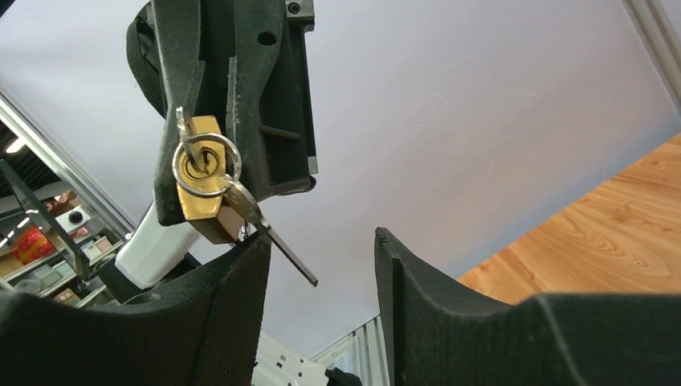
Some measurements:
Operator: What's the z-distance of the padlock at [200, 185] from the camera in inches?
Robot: 3.4
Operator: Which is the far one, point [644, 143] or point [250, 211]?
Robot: point [644, 143]
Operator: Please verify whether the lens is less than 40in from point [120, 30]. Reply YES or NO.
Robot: YES
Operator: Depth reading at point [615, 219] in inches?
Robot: 22.1
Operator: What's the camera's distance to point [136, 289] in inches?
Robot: 16.1
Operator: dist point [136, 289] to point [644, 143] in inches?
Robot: 35.5
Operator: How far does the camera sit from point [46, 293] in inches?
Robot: 137.7
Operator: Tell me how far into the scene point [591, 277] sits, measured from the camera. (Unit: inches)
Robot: 19.9
